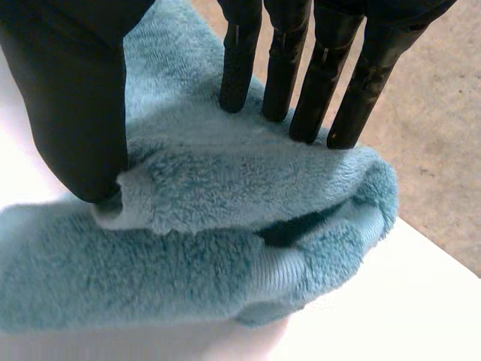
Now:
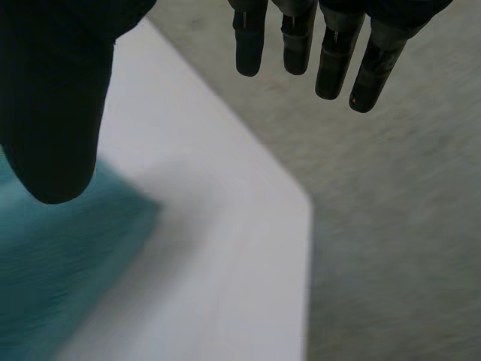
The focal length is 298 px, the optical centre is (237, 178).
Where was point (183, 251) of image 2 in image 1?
out of view
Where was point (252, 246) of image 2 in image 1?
out of view
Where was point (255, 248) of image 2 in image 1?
out of view
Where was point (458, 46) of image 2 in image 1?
out of view
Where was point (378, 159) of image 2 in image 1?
out of view
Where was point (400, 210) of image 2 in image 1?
out of view
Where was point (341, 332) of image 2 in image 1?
out of view
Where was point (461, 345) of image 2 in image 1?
out of view
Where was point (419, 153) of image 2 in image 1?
out of view
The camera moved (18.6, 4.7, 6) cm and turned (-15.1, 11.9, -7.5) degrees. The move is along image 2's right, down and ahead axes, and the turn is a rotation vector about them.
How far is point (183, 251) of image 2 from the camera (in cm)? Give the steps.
In image 1: out of view, so can't triangulate
Estimated depth ≈ 30.0 cm
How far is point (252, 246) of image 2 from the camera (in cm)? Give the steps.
In image 1: out of view, so can't triangulate
Estimated depth ≈ 39.6 cm
